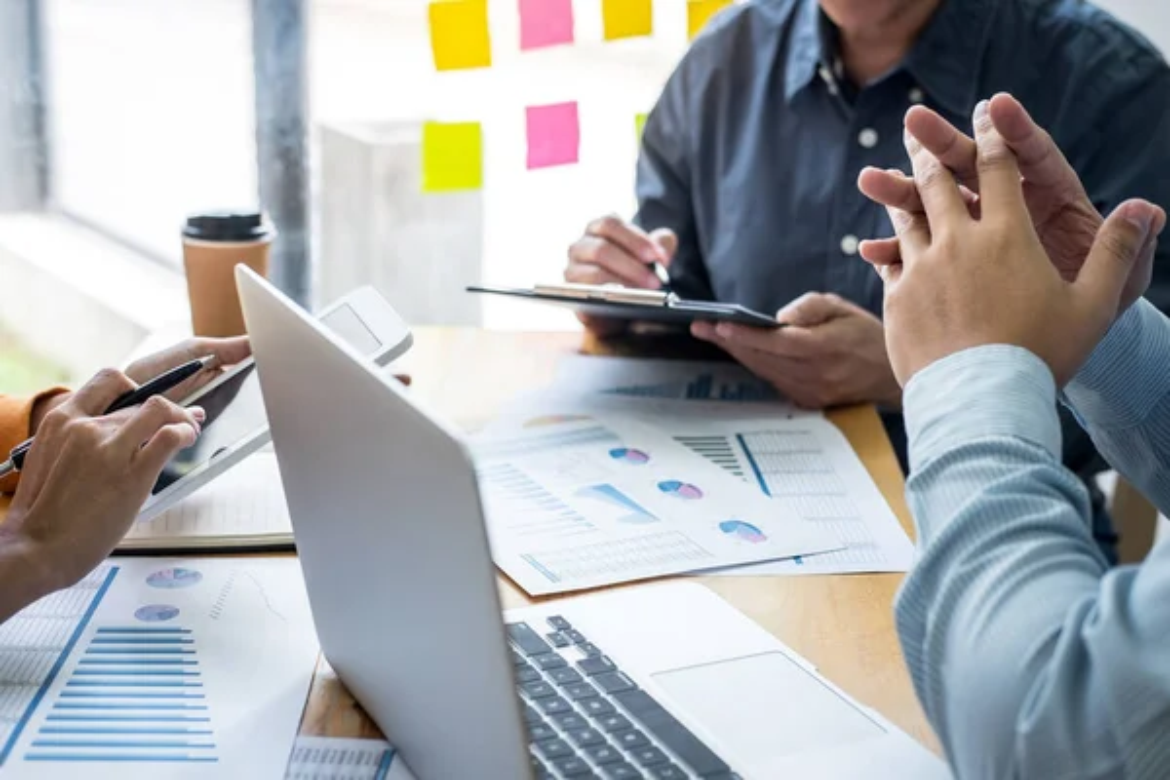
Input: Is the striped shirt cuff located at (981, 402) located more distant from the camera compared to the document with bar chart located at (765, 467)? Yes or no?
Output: No.
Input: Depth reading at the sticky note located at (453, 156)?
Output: 7.4ft.
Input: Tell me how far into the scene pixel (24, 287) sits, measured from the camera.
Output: 7.8ft.
